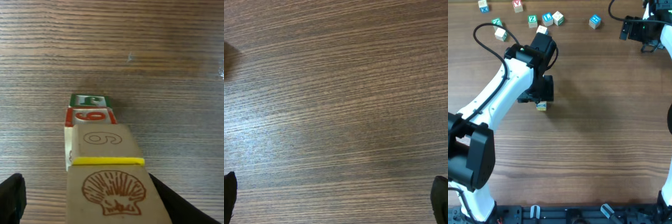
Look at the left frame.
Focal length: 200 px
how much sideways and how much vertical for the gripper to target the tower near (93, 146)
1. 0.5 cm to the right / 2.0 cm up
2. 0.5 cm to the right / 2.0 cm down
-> 1. 0.5 cm to the right / 2.0 cm up
